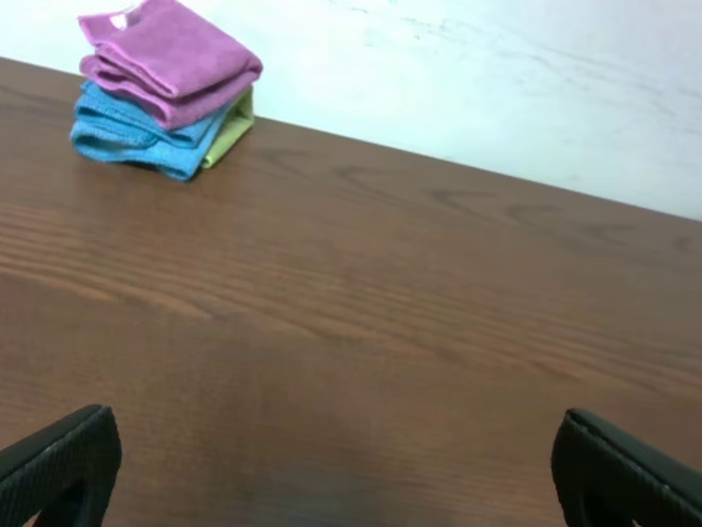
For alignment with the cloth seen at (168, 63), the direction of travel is left.
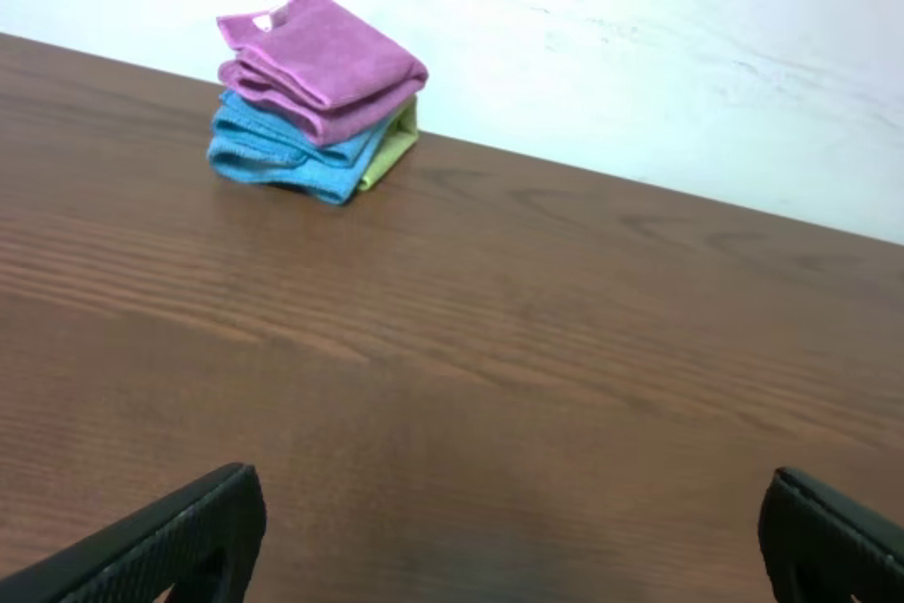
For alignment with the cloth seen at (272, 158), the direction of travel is left.
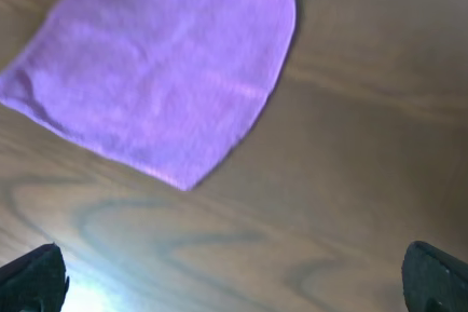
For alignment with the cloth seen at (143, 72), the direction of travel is left.
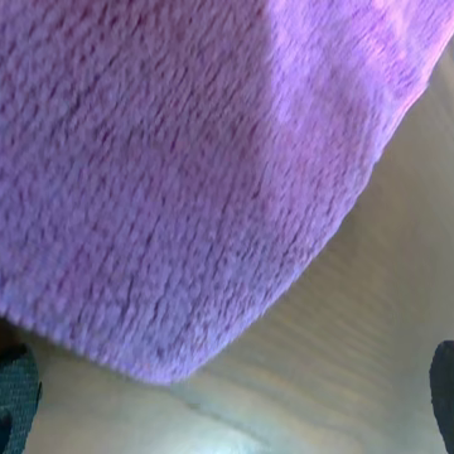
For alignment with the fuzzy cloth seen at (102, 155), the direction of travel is left.
